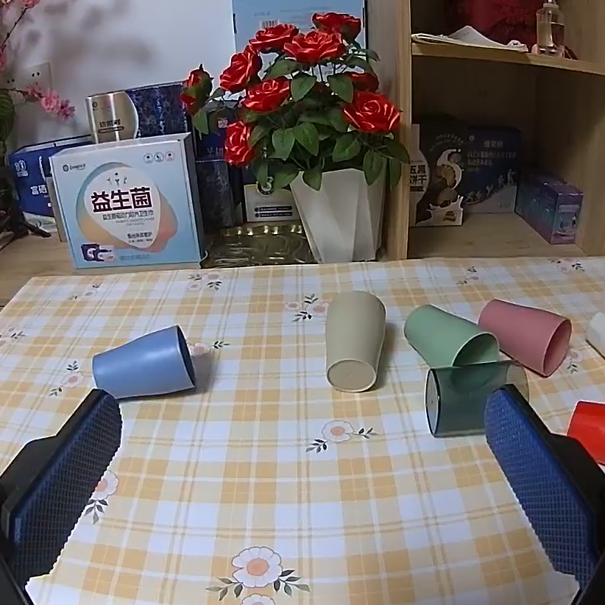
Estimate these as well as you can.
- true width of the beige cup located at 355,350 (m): 0.065
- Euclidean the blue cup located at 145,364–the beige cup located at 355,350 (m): 0.222
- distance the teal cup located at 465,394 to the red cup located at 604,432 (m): 0.145
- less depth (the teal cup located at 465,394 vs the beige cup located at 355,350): teal cup
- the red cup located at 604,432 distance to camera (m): 0.325
